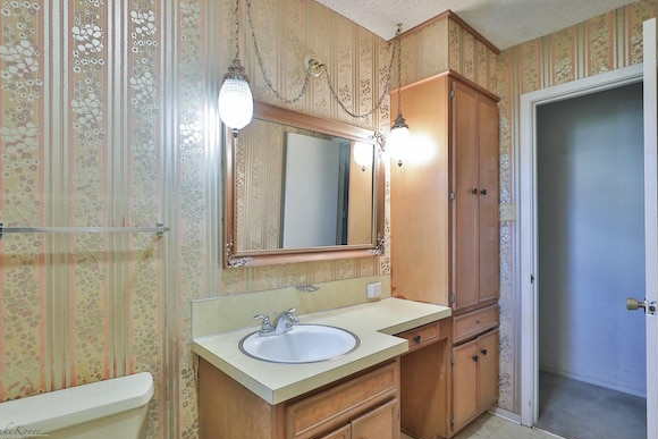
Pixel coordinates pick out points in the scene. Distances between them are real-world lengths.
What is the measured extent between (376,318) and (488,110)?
162 cm

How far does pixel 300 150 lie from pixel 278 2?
0.73m

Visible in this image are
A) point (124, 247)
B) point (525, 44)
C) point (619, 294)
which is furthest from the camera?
point (619, 294)

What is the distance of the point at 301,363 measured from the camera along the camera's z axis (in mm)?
1147

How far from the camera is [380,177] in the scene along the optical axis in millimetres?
2192

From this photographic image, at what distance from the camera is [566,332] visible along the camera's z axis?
10.2 ft

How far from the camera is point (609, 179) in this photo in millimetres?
2921

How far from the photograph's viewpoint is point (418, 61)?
2.19 meters

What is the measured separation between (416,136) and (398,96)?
286 mm

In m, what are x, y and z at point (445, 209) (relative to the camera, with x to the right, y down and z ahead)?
(0.67, -0.06, 2.00)

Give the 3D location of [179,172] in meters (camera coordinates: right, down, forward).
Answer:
(-0.61, -0.19, 1.39)

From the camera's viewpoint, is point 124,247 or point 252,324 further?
point 252,324

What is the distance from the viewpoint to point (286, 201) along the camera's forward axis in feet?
5.67

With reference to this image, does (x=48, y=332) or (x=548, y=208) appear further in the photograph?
(x=548, y=208)

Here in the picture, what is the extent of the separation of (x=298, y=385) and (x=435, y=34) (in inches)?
81.7

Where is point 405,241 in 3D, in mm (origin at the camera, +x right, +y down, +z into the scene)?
(484, 138, 2196)

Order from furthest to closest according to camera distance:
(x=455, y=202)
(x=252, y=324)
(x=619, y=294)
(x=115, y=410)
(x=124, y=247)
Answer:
1. (x=619, y=294)
2. (x=455, y=202)
3. (x=252, y=324)
4. (x=124, y=247)
5. (x=115, y=410)

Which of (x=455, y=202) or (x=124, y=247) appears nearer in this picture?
(x=124, y=247)

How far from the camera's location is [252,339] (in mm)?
1408

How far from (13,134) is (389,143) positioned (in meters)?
1.77

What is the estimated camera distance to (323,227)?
6.20ft

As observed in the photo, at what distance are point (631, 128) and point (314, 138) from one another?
271cm

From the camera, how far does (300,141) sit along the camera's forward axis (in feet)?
5.87
